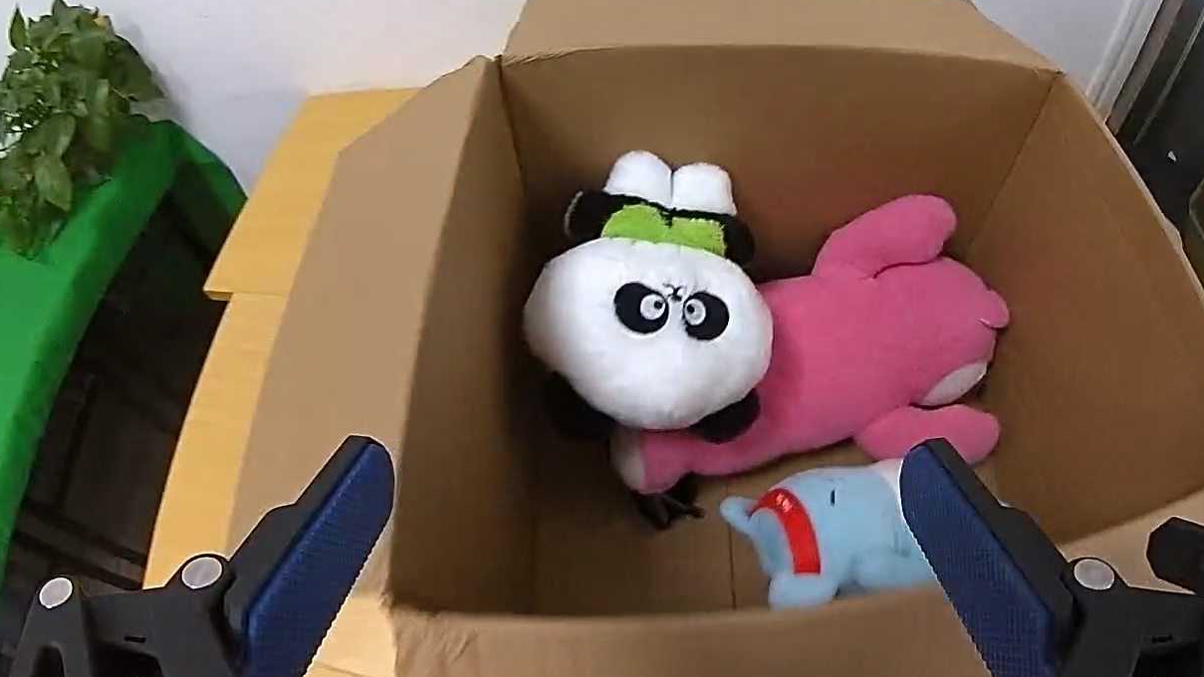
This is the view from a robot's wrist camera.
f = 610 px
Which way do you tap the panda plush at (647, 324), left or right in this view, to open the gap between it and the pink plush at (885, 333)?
left
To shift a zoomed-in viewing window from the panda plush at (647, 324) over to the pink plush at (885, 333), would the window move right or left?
right
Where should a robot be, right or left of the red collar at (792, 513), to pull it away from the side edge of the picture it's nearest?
left
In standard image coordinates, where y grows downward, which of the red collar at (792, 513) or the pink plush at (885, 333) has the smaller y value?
the pink plush
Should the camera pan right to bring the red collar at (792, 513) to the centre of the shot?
yes
